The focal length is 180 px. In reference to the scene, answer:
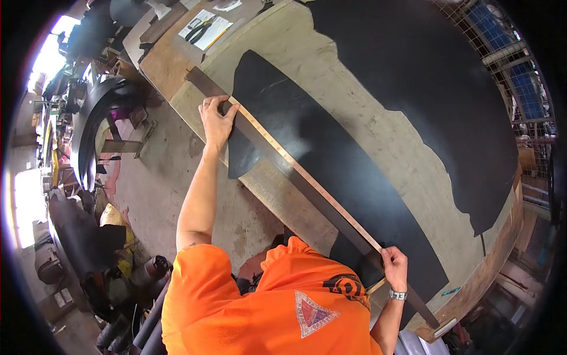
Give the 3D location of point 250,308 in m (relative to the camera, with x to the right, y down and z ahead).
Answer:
(-0.040, 0.141, 0.170)

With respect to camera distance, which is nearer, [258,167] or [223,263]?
[223,263]

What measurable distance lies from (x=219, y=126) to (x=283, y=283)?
38.3cm

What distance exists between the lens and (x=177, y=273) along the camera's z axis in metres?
0.21

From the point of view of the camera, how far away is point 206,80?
452 millimetres

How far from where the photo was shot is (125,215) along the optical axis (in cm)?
151.4

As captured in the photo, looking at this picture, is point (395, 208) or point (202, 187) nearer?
point (202, 187)

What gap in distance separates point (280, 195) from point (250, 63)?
1.290 feet

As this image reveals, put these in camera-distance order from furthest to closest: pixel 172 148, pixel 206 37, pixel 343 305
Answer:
pixel 172 148
pixel 206 37
pixel 343 305

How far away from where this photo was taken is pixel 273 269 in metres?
0.40

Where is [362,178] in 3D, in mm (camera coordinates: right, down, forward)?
(207, -16, 461)

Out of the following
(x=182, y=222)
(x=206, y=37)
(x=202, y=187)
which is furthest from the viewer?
(x=206, y=37)

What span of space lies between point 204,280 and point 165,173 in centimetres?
160.2

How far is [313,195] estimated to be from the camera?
0.47 metres

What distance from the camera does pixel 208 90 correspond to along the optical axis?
457 millimetres

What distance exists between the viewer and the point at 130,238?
1.49m

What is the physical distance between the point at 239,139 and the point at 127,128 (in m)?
2.10

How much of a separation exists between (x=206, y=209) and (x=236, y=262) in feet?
4.23

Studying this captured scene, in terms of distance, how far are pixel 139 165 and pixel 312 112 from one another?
1.90 metres

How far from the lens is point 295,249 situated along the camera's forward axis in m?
0.48

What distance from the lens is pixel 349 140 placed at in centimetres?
45.1

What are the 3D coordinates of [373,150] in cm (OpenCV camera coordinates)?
(23.8, -9.1, 44.8)

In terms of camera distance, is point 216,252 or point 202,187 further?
point 202,187
